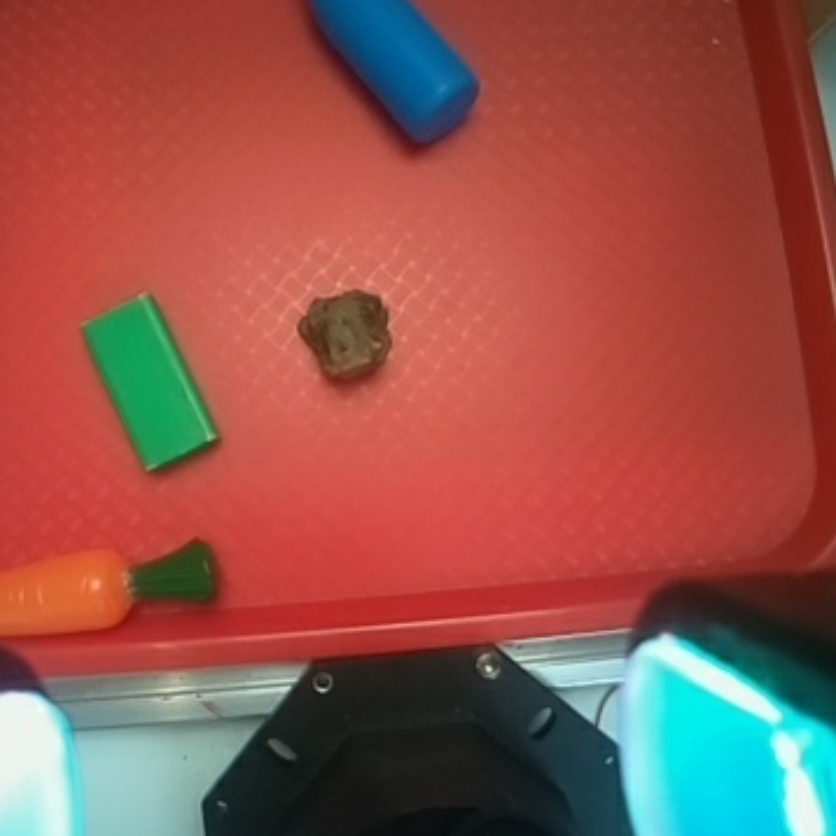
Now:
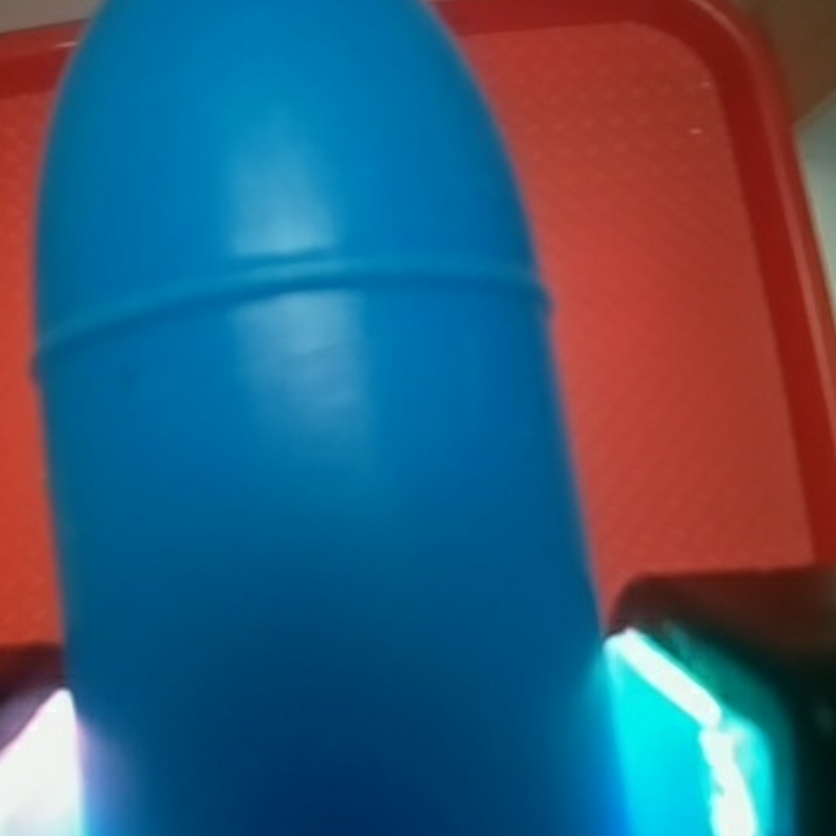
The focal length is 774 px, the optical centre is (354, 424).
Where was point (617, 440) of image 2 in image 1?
[630, 325]
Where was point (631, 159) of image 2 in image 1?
[653, 64]
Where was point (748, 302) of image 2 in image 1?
[759, 203]
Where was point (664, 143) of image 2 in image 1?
[685, 50]
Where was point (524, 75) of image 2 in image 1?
out of view
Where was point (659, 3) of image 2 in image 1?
out of view
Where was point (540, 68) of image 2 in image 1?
out of view
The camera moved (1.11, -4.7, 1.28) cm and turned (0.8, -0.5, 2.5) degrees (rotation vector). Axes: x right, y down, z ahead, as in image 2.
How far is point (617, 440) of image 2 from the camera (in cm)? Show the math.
Match in image 1: (630, 325)
Lens distortion: small
Corrected for the turn = (630, 325) rotated by (-0.8, 0.5, -2.5) degrees = (633, 324)
Parallax in y = 324 − 440 = -116 px
Pixels from centre = 324 − 424 = -100 px
Depth = (focal length × move down − pixels from centre × move ahead) ÷ parallax = (774 × (-4.7) − (-100) × 1.28) ÷ (-116) = (-3637.8 − (-128)) ÷ (-116) = -3509.8 ÷ (-116) = 30.3 cm
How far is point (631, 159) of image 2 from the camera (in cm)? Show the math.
Match in image 1: (653, 64)
Lens distortion: too large to triangulate
Depth ≈ 30.9 cm
